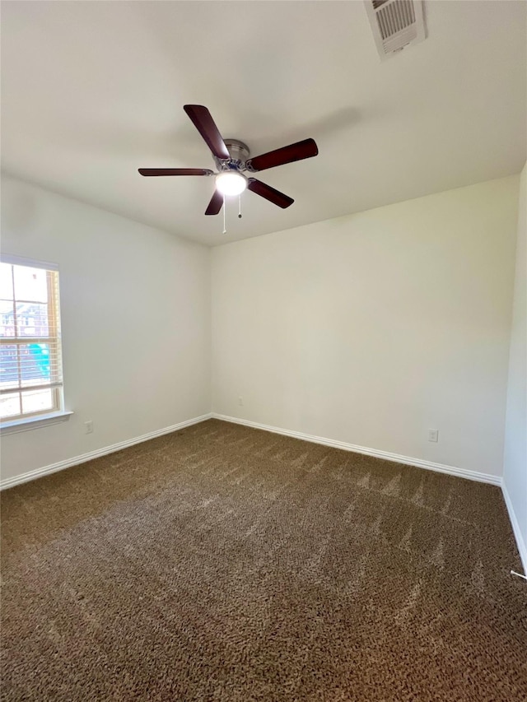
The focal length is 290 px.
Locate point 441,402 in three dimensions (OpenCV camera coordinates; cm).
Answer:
(173, 50, 277)

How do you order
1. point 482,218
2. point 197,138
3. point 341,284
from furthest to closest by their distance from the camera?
point 341,284 > point 482,218 > point 197,138

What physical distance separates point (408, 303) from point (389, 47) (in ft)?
6.65

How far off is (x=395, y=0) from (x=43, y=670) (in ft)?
9.88

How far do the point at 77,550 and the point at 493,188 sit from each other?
13.7ft

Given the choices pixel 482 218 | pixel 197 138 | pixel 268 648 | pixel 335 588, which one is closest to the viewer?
pixel 268 648

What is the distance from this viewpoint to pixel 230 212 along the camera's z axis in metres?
3.08

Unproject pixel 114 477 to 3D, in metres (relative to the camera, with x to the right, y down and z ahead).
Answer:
(-1.41, 1.20, 2.69)

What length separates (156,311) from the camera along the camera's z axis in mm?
3645

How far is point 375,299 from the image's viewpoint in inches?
121

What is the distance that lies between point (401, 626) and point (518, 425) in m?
1.57

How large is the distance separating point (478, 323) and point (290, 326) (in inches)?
76.0

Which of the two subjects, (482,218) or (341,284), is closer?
(482,218)

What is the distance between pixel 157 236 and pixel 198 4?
2673mm

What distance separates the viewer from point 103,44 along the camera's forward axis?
4.31 feet

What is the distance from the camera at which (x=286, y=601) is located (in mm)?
1459

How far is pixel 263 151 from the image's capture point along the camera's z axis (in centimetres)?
207

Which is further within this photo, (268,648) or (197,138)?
(197,138)

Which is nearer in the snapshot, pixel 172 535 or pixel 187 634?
pixel 187 634

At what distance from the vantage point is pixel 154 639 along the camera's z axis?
1.27 m

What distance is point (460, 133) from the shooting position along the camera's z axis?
6.15 ft

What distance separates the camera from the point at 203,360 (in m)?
4.37

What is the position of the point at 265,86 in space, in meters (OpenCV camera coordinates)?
(0.01, -1.41, 1.52)
